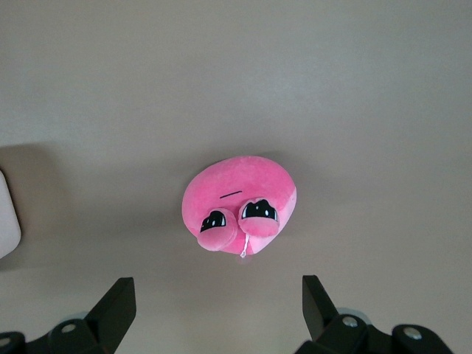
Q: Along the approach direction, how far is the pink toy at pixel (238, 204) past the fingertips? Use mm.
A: 246 millimeters
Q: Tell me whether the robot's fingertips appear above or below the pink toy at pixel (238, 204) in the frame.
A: below
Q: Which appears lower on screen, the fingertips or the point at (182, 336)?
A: the point at (182, 336)
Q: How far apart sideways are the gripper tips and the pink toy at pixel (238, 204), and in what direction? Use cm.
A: right by 1.4 centimeters
